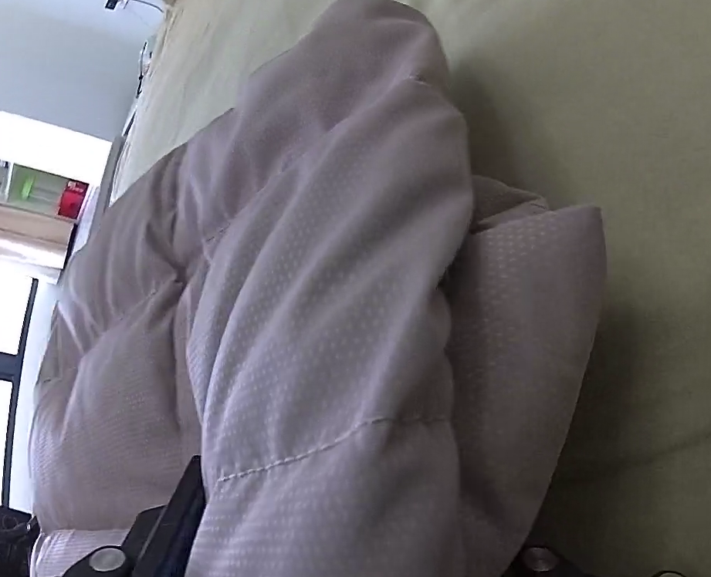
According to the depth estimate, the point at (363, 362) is 8.0 cm from the camera.
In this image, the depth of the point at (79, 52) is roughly 170.3 cm.
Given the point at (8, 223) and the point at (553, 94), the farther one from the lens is the point at (8, 223).
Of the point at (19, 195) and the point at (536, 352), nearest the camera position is the point at (536, 352).
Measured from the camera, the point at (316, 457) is 7.5 cm away.
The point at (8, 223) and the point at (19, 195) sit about 16.3 cm from each other.
